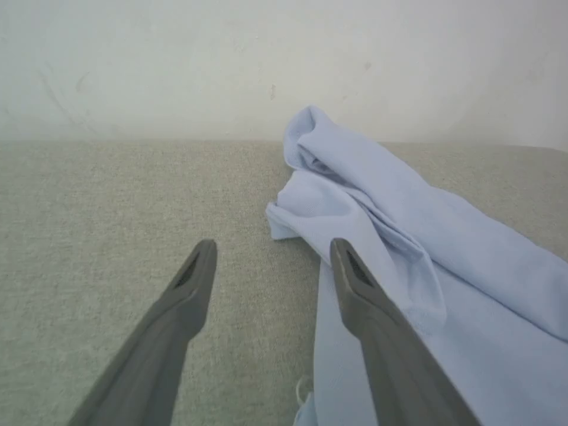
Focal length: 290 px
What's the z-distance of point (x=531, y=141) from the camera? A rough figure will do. 577 millimeters
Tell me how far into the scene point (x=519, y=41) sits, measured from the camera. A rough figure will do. 393 millimeters
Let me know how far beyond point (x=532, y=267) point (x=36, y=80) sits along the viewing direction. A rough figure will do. 114 millimeters
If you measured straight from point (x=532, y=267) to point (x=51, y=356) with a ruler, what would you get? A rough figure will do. 303 millimeters
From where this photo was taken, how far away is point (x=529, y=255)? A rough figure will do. 215 millimeters
